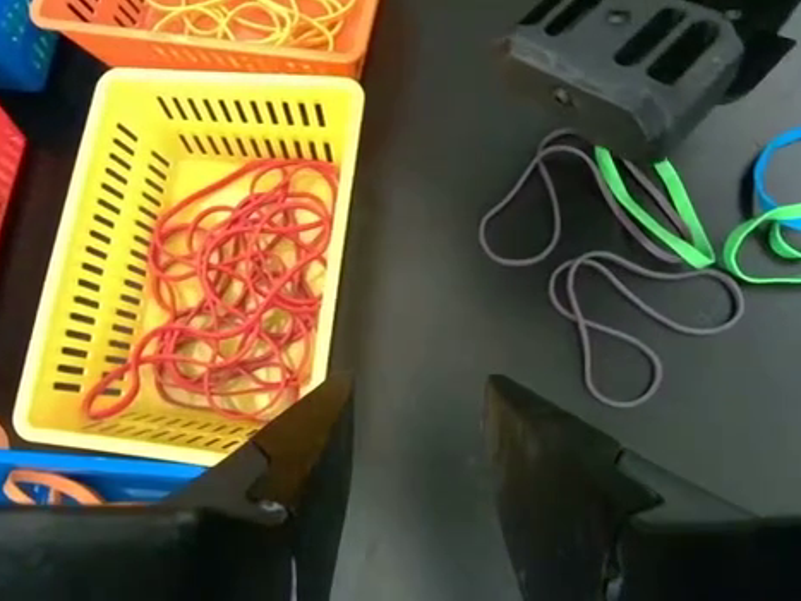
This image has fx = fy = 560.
Toward the orange basket at 112,36, the yellow basket at 180,122 needs a camera-frame move of 0.03 metres left, 0.03 metres up and 0.01 metres back.
The move from the blue basket at 9,45 to the yellow basket at 180,122 in camera left/right, up/down and forward/back is 0.08 metres right, 0.04 metres down and 0.01 metres back.
